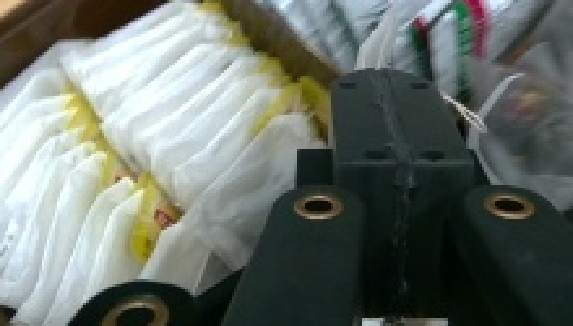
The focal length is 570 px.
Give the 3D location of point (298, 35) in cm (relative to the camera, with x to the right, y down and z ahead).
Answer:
(0.4, -4.5, 19.6)

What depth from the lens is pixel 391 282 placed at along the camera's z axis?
92 millimetres

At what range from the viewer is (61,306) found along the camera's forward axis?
0.18 meters

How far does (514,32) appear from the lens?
0.634ft

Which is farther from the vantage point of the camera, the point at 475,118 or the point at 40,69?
the point at 40,69

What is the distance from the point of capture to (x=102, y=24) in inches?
8.38

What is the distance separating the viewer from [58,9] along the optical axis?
0.20m

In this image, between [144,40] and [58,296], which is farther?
[144,40]

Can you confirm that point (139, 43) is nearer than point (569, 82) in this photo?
No

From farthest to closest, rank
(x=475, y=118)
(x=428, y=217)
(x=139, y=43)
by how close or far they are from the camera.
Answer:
1. (x=139, y=43)
2. (x=475, y=118)
3. (x=428, y=217)

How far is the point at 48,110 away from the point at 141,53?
1.45 inches

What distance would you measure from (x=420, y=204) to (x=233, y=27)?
147 millimetres

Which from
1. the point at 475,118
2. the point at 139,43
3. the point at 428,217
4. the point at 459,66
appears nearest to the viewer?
the point at 428,217

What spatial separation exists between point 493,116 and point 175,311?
0.406 ft

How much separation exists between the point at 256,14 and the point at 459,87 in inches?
3.05

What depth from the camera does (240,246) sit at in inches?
7.40

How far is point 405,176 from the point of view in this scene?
3.47 inches

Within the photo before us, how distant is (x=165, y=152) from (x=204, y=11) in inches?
2.32

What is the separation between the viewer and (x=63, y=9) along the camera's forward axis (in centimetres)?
19.8

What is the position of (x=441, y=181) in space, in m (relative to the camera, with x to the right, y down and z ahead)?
(0.025, 0.003, 0.088)

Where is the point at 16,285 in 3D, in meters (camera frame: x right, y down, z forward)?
(-0.079, 0.036, 0.175)

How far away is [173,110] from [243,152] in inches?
1.11

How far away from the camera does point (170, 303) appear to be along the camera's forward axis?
0.07 m
